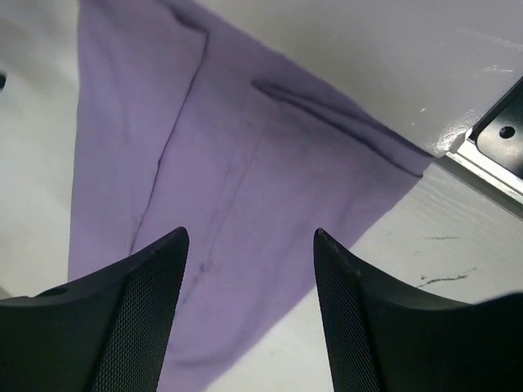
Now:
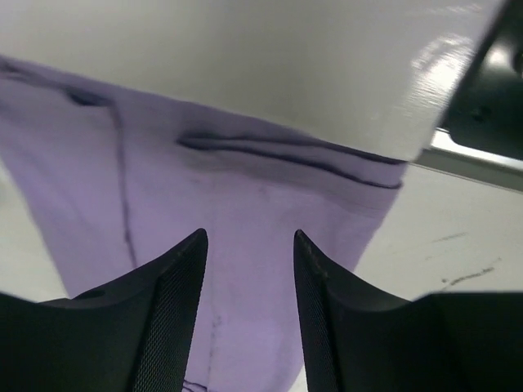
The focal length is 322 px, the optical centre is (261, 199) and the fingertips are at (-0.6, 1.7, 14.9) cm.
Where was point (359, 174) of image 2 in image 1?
[393, 156]
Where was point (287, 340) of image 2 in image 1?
[262, 302]
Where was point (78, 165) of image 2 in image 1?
[149, 79]
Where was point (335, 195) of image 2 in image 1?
[364, 170]
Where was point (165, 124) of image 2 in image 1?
[245, 65]
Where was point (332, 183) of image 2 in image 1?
[366, 158]
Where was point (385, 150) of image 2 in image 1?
[420, 141]
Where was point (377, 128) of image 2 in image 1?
[422, 120]
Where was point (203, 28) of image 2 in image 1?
out of view
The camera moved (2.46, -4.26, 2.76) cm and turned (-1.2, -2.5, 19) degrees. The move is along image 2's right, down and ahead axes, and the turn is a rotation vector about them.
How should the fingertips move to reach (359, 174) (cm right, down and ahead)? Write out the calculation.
Match in image 1: (393, 156)
Lens distortion: small
Corrected for the turn = (393, 156) rotated by (1.2, 2.5, -19) degrees = (387, 104)
Shift in y = 104 - 174 = -70 px
Pixels from centre = 104 - 199 = -95 px
Depth = (focal length · move down - pixels from centre · move ahead) / shift = (322 · (-4.26) - (-95) · 2.76) / (-70) = (-1371.72 - (-262.2)) / (-70) = -1109.52 / (-70) = 15.9 cm
Right of the camera = (x - centre x) · depth / focal length = (359 - 261) · 15.9 / 322 = 4.8 cm
Down from the camera = (y - centre y) · depth / focal length = (174 - 199) · 15.9 / 322 = -1.2 cm
From the fingertips = (right, down, depth) - fingertips = (4.8, -1.2, 15.9) - (-0.6, 1.7, 14.9) = (5.4, -2.9, 1.0) cm
Between the fingers? no
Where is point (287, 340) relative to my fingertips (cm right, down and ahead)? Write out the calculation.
Match in image 1: (262, 302)
Lens distortion: small
Corrected for the turn = (262, 302) rotated by (1.2, 2.5, -19) degrees = (308, 287)
Shift in y = 287 - 340 = -53 px
Pixels from centre = 287 - 199 = 88 px
Depth = (focal length · move down - pixels from centre · move ahead) / shift = (322 · (-4.26) - 88 · 2.76) / (-53) = (-1371.72 - 242.88) / (-53) = -1614.6 / (-53) = 30.5 cm
Right of the camera = (x - centre x) · depth / focal length = (287 - 261) · 30.5 / 322 = 2.5 cm
Down from the camera = (y - centre y) · depth / focal length = (340 - 199) · 30.5 / 322 = 13.4 cm
From the fingertips = (right, down, depth) - fingertips = (2.5, 13.4, 30.5) - (-0.6, 1.7, 14.9) = (3.1, 11.7, 15.6) cm
Between the fingers? no
